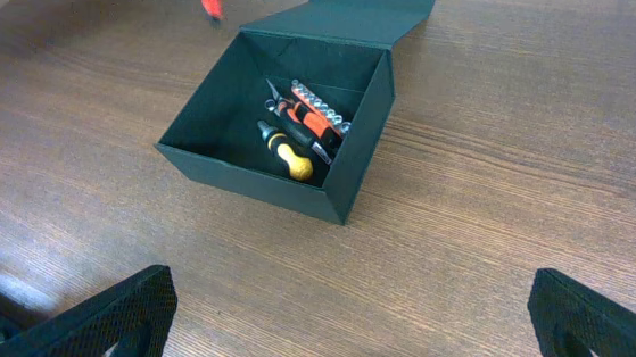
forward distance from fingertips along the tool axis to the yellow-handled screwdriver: 285 mm.
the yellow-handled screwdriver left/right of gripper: Left.
